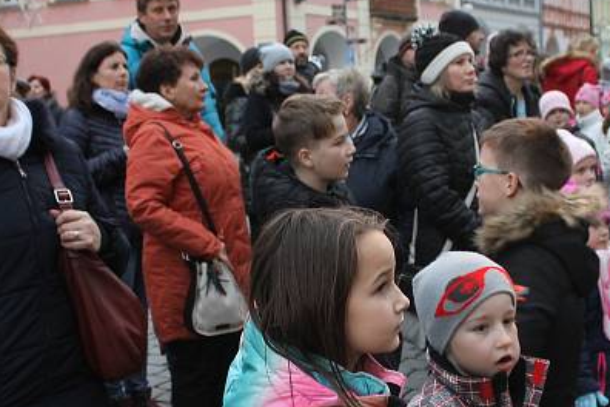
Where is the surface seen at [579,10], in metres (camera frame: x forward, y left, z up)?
(52.88, -16.13, 11.35)

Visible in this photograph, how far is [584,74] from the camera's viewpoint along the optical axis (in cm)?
795

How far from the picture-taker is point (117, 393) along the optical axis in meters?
5.29

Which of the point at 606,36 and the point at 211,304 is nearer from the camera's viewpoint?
the point at 211,304

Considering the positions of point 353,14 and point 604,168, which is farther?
point 353,14

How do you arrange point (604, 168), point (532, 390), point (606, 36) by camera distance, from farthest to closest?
1. point (606, 36)
2. point (604, 168)
3. point (532, 390)

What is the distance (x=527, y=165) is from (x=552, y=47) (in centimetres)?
4670

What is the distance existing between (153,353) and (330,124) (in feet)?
11.6

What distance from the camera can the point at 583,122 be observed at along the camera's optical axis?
7.60m

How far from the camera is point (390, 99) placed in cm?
658

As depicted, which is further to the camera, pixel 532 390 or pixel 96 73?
pixel 96 73

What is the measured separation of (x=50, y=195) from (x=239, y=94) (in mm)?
5568

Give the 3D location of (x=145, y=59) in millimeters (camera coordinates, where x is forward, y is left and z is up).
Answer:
(4290, 734, 666)

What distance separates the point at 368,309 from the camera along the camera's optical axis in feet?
5.53

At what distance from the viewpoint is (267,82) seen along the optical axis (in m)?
6.49

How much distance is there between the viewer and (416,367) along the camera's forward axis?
6.14 m

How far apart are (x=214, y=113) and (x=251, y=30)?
20763 millimetres

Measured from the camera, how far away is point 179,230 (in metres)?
4.05

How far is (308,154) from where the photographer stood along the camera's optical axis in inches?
156

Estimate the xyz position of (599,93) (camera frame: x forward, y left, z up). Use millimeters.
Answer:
(8090, -2654, 992)

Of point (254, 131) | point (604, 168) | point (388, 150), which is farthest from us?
point (604, 168)

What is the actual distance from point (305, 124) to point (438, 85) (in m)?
0.90

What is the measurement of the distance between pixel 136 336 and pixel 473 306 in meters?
1.02
